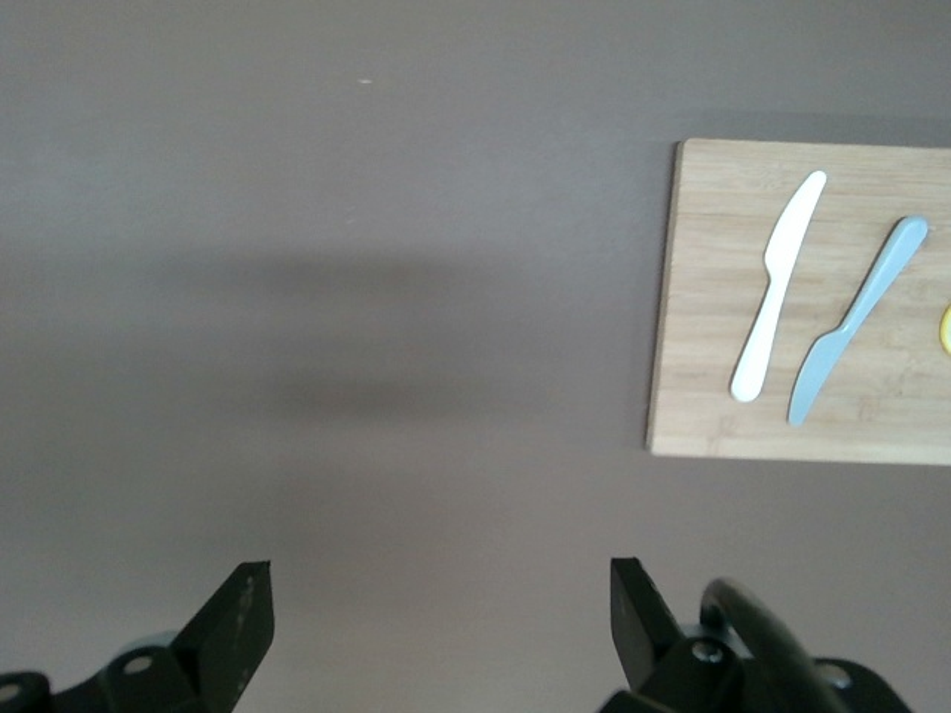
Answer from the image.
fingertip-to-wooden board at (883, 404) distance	434 millimeters
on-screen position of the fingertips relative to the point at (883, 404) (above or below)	below
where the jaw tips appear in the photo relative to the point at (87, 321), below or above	below
